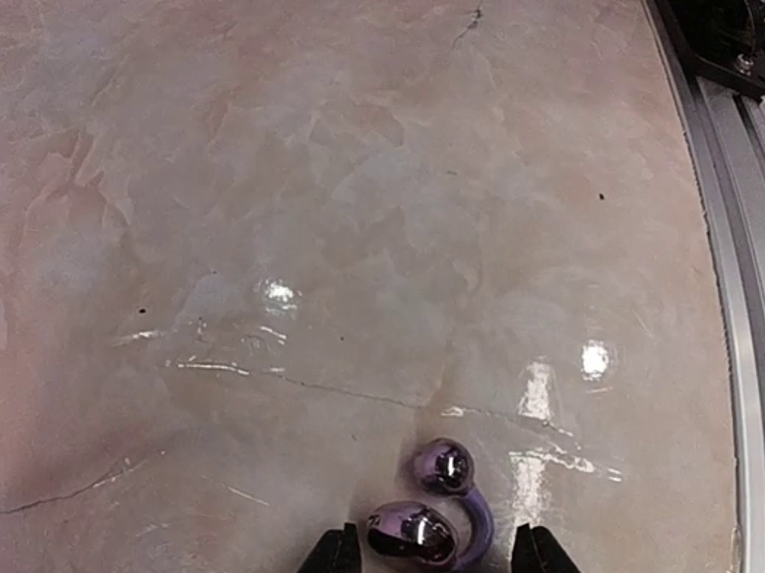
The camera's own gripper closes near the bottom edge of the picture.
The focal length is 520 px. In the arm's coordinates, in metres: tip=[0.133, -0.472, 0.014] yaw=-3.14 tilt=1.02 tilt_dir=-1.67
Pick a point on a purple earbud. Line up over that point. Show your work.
Purple earbud: pixel (404, 528)
Where the gripper would land: (436, 550)
Offset right in the picture ≈ -0.006 m
Offset up in the picture ≈ 0.004 m
Picture right, in the arm's axes = (cos(yaw), sin(yaw)) = (cos(-3.14), sin(-3.14)) = (-1.000, -0.002)
Picture up, in the arm's axes = (-sin(yaw), cos(yaw)) = (0.002, -1.000)
Move = offset right · picture right + offset up · picture up = -0.006 · (-1.000, -0.002) + 0.004 · (0.002, -1.000) = (0.006, -0.004) m
Goal = tip + move = (0.133, -0.472) + (0.006, -0.004) = (0.139, -0.476) m
Length of the move = √(0.006² + (-0.004)²) = 0.007 m
Lined up before moving (within 0.02 m)? 0.007 < 0.02, so yes
